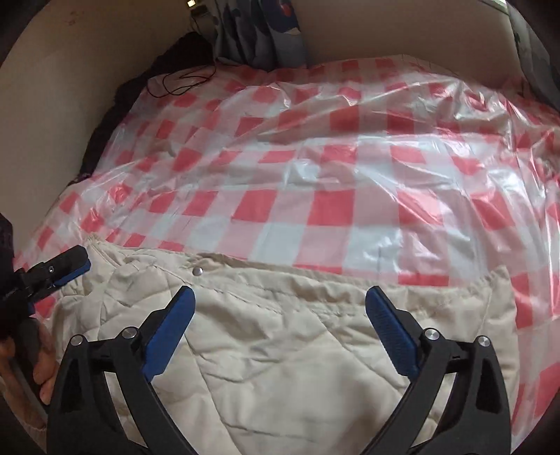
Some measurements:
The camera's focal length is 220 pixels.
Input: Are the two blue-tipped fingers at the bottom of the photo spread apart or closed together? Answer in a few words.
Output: Spread apart
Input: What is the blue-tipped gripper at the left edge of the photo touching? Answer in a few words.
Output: A cream quilted garment
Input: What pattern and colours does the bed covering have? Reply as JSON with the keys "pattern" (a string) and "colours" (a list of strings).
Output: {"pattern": "checked", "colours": ["red", "white"]}
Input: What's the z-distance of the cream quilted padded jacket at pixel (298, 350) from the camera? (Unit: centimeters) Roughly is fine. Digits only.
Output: 14
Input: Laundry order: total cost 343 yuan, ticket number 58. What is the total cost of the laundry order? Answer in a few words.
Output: 343 yuan
